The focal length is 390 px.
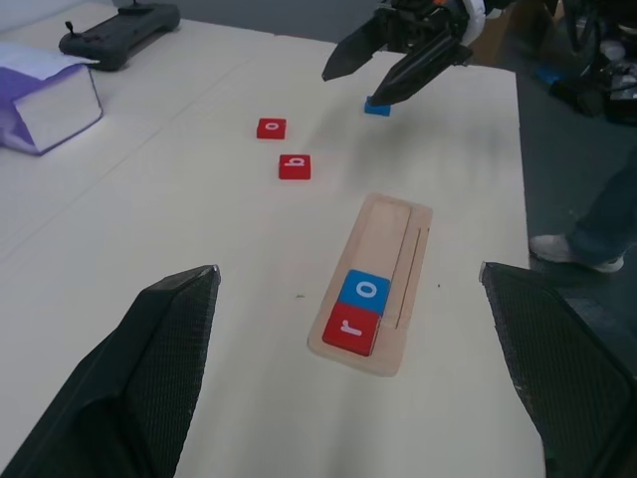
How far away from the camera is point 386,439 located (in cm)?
22.1

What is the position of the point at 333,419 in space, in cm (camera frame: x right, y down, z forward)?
(0.8, 10.6, 22.8)

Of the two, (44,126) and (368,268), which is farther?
(44,126)

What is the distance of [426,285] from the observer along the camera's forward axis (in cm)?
30.1

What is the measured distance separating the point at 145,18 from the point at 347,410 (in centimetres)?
67.6

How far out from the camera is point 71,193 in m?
0.37

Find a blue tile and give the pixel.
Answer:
(377, 110)

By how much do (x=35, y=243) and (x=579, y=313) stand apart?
384 millimetres

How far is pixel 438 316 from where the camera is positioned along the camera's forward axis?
28.1cm

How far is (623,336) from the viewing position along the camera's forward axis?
0.06 meters

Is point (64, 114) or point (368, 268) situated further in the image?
point (64, 114)

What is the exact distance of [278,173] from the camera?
1.307 feet

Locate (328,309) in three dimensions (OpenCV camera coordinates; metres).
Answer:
(0.006, 0.050, 0.281)

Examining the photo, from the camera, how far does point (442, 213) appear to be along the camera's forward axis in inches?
14.43

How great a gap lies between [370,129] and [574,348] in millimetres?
426

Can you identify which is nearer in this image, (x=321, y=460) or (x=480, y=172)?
(x=321, y=460)

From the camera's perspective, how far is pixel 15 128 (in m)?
0.40

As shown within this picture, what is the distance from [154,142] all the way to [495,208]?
14.38 inches
